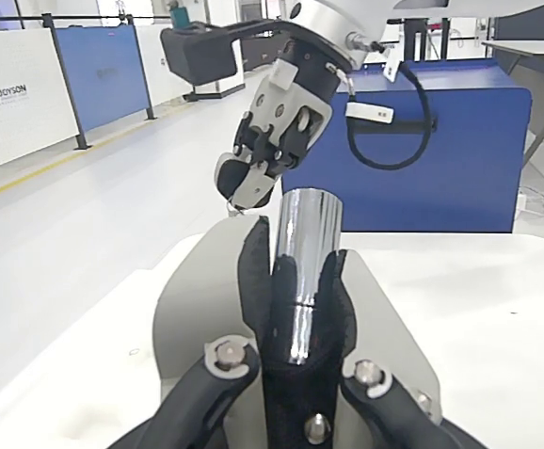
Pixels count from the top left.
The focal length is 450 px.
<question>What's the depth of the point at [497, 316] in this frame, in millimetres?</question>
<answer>488</answer>
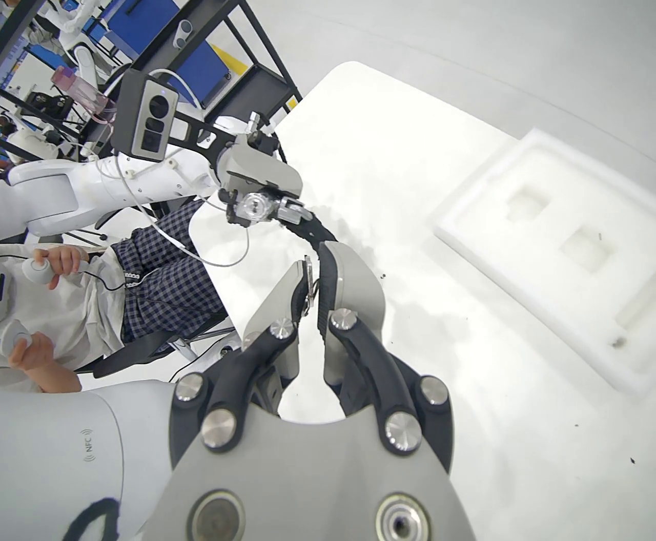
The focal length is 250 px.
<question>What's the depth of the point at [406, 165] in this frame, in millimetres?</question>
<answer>444</answer>
